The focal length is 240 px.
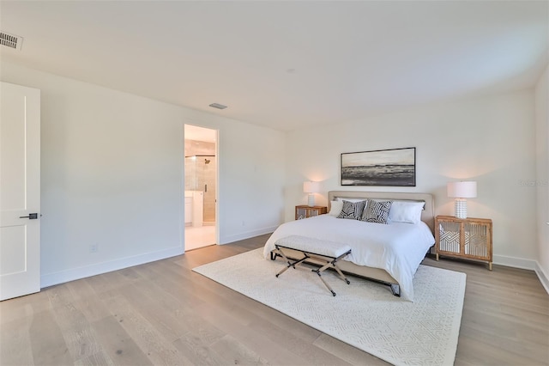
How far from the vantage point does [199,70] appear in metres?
3.01

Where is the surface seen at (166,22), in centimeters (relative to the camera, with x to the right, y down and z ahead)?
(-94, -140, 210)

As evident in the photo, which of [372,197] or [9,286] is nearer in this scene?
[9,286]

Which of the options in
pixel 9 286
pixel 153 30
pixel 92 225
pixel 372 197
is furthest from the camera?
pixel 372 197

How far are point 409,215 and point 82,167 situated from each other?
514cm

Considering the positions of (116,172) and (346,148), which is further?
(346,148)

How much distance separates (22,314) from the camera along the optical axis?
7.92 ft

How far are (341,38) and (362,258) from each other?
2482mm

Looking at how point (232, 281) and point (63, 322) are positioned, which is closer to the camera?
point (63, 322)

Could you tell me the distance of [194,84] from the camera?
3434mm

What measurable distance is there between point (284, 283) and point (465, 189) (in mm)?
3136

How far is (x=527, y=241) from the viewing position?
12.0 feet

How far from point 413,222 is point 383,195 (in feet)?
3.16

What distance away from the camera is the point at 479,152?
4.03m

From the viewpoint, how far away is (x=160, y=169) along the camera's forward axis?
421 cm

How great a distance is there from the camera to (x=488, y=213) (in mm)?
3947

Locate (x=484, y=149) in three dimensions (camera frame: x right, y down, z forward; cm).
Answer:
(348, -56, 398)

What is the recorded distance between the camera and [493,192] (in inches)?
154

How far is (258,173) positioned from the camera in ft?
19.9

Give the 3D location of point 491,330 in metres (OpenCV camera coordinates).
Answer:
(1.93, 1.31, 2.14)

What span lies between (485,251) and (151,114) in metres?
5.75

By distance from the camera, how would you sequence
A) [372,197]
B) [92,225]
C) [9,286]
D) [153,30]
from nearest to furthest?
[153,30] < [9,286] < [92,225] < [372,197]

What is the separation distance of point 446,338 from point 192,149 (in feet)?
24.7
